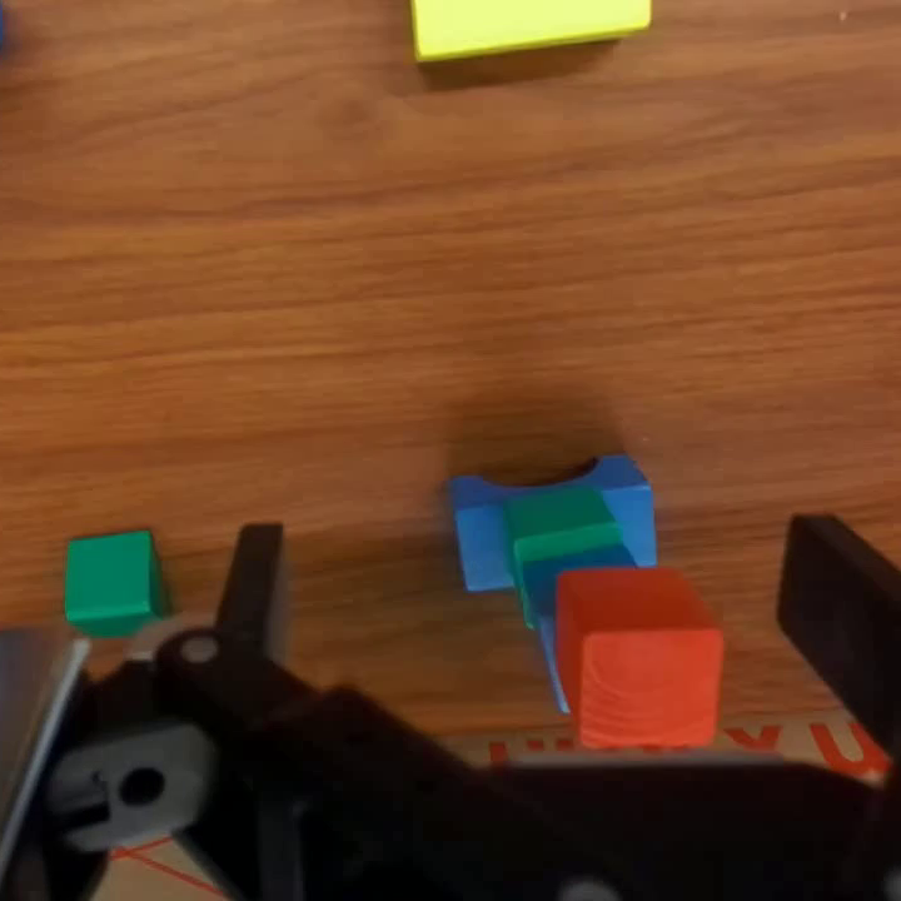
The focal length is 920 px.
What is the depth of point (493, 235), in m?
0.28
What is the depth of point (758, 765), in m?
0.10
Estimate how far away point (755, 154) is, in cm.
27.5
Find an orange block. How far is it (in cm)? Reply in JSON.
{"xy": [636, 627], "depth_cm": 19.9}
